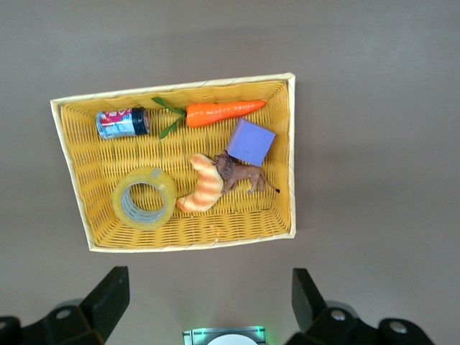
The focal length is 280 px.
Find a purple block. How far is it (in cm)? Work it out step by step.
Pixel: (249, 143)
Edges: (232, 135), (268, 150)
Apparent size = √((268 − 232)² + (150 − 135)²) = 39 px
Physical size ≈ 6.6 cm
Depth = focal length × physical size / apparent size = 280 × 6.6 / 39 = 47.4 cm
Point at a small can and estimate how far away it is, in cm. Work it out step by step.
Pixel: (130, 122)
Edges: (96, 126), (148, 120)
Apparent size = √((148 − 96)² + (126 − 120)²) = 52 px
Physical size ≈ 8.4 cm
Depth = focal length × physical size / apparent size = 280 × 8.4 / 52 = 45.2 cm
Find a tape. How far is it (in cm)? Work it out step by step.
Pixel: (138, 218)
Edges: (112, 199), (176, 199)
Apparent size = 176 − 112 = 64 px
Physical size ≈ 11.3 cm
Depth = focal length × physical size / apparent size = 280 × 11.3 / 64 = 49.4 cm
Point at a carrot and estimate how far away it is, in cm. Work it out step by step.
Pixel: (202, 114)
Edges: (186, 116), (250, 112)
Apparent size = √((250 − 186)² + (116 − 112)²) = 64 px
Physical size ≈ 11.3 cm
Depth = focal length × physical size / apparent size = 280 × 11.3 / 64 = 49.4 cm
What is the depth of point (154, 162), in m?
0.534
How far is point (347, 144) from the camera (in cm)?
53.4
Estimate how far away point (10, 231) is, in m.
0.563
